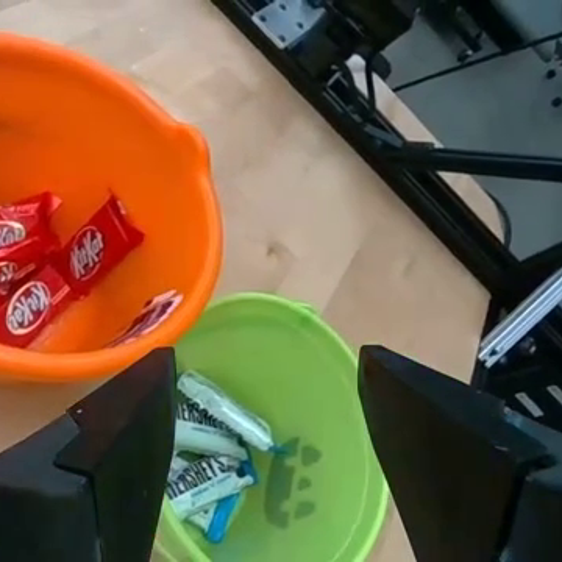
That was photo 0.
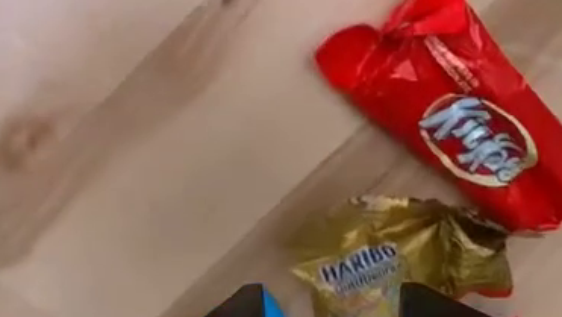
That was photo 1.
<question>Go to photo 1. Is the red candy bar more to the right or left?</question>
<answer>Right</answer>
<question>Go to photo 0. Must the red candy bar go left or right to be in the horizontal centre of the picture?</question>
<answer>Right</answer>
